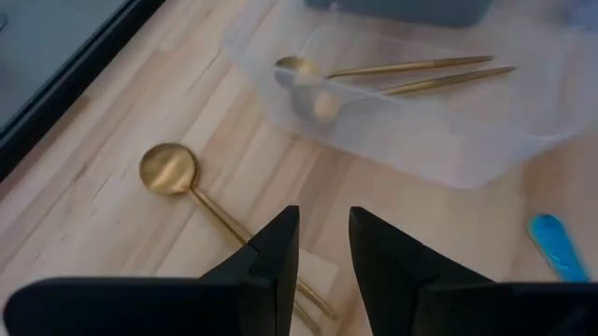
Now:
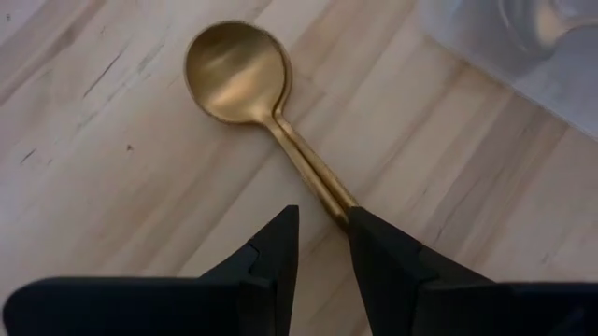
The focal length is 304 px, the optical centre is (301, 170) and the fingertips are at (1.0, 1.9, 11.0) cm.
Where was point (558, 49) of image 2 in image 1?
[340, 118]
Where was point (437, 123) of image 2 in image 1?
[283, 172]
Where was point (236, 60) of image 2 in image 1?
[163, 160]
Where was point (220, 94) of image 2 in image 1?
[157, 180]
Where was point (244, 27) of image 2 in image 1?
[166, 144]
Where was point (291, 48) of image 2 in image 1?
[201, 150]
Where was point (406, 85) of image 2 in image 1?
[265, 155]
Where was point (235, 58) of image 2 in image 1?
[163, 160]
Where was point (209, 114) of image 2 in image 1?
[155, 193]
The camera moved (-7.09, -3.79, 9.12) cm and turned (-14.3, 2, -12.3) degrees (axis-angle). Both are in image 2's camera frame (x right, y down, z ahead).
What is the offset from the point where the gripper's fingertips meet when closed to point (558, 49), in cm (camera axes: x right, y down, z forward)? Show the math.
Same point in image 1: (340, 118)
Lens distortion: small
With the camera's turn undone = (340, 118) rotated by (14.3, -2, 12.3) degrees = (351, 45)
Disparity in x = 351 - 558 = -207 px
Pixels from centre = 351 - 301 = 50 px
Depth = (focal length · move right - pixels from centre · move ahead) / disparity = (304 · (-7.09) - 50 · 9.12) / (-207) = (-2155.36 - 456) / (-207) = -2611.36 / (-207) = 12.6 cm
Right of the camera ≈ 10.8 cm
Down from the camera ≈ -5.2 cm
Offset = (right, down, depth) - fingertips = (10.8, -5.2, 12.6) - (1.0, 1.9, 11.0) = (9.8, -7.1, 1.6) cm
Would closing now pinch that exact spot? no
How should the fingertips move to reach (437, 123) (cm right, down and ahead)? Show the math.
Same point in image 1: (283, 172)
Lens distortion: small
With the camera's turn undone = (283, 172) rotated by (14.3, -2, 12.3) degrees = (280, 90)
Disparity in x = 280 - 437 = -157 px
Pixels from centre = 280 - 301 = -21 px
Depth = (focal length · move right - pixels from centre · move ahead) / disparity = (304 · (-7.09) - (-21) · 9.12) / (-157) = (-2155.36 - (-191.52)) / (-157) = -1963.84 / (-157) = 12.5 cm
Right of the camera = (x - centre x) · depth / focal length = (437 - 301) · 12.5 / 304 = 5.6 cm
Down from the camera = (y - centre y) · depth / focal length = (123 - 170) · 12.5 / 304 = -1.9 cm
Offset = (right, down, depth) - fingertips = (5.6, -1.9, 12.5) - (1.0, 1.9, 11.0) = (4.6, -3.8, 1.5) cm
Would closing now pinch that exact spot? no
